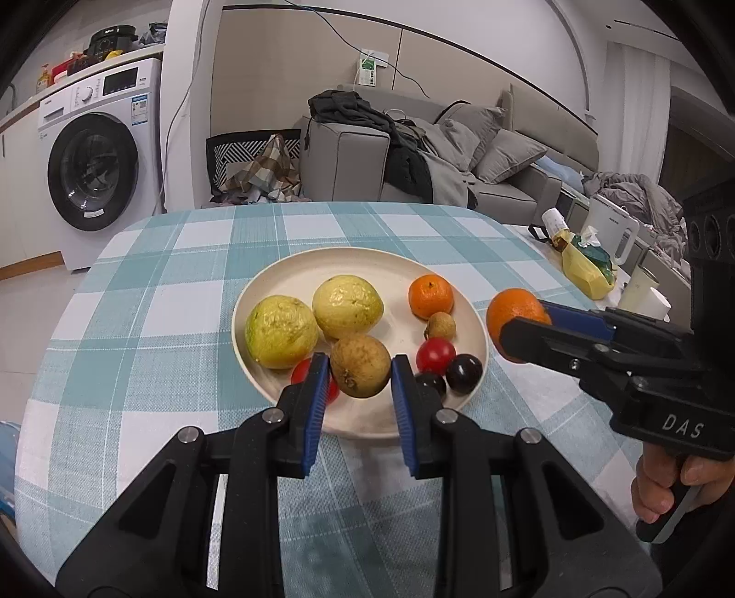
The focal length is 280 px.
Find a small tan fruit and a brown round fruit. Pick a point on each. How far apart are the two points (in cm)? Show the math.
Small tan fruit: at (441, 325), depth ≈ 21.3 cm
Brown round fruit: at (361, 371), depth ≈ 10.9 cm
Difference in the image plane ≈ 6.4 cm
Depth difference = 21.3 - 10.9 = 10.4 cm
Distance = √(difference in the image plane² + depth difference²) = √(6.4² + 10.4²) = 12.2 cm
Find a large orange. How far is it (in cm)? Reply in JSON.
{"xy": [515, 313], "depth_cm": 12.1}
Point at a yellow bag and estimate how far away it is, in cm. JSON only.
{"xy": [584, 269], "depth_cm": 49.4}
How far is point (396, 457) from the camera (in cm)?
14.9
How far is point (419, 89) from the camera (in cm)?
135.2
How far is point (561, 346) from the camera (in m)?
0.094
